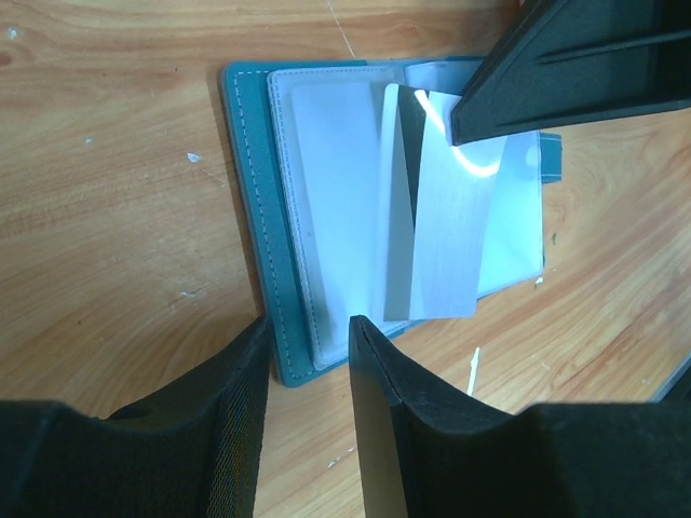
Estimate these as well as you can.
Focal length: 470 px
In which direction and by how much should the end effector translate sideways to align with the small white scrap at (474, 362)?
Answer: right: 7.8 cm
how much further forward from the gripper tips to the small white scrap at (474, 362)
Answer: 2.5 cm
